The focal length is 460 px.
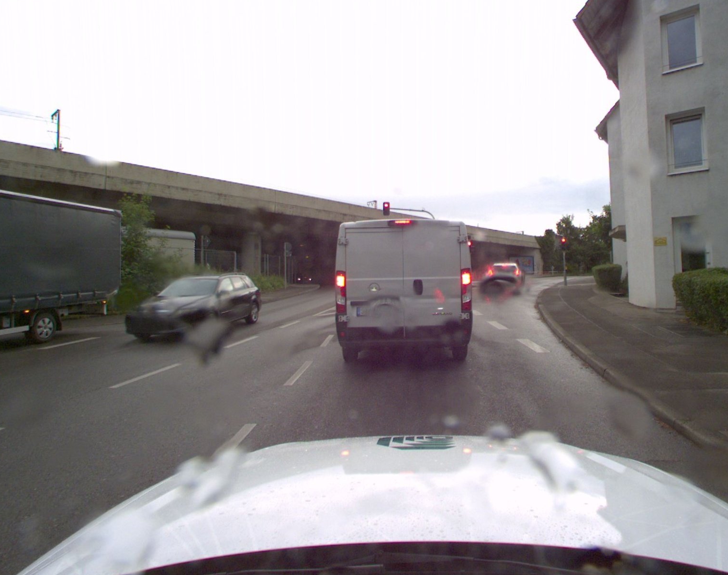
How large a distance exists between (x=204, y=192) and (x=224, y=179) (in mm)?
1828

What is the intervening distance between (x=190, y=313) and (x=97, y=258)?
3.64 metres

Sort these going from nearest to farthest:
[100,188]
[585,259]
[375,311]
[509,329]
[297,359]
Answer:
[375,311] < [297,359] < [509,329] < [100,188] < [585,259]

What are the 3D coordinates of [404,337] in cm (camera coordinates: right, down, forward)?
(64, 71, 684)

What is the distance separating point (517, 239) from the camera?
63.9m

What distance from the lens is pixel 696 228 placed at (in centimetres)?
1336

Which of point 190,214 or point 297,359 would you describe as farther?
point 190,214

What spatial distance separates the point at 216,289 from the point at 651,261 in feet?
41.4

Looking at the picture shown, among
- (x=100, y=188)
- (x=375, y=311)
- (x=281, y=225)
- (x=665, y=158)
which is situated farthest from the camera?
(x=281, y=225)

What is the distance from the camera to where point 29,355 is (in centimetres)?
950

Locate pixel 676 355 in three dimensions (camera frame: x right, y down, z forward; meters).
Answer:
(4.60, 0.98, 6.44)

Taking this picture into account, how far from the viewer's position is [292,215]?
3718 centimetres

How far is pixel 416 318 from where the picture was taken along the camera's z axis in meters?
6.87

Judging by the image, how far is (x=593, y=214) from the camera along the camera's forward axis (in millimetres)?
31419

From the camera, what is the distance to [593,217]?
104 ft

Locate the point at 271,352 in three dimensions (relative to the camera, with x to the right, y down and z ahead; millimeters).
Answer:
(-1598, 1141, 8656)

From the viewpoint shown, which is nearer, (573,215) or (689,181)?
(689,181)

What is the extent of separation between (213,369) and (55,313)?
6807mm

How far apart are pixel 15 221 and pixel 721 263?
16039mm

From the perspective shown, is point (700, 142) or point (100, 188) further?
point (100, 188)

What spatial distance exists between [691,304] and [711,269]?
839 millimetres

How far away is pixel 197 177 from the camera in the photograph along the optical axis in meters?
31.6

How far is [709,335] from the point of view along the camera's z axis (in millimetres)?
7757
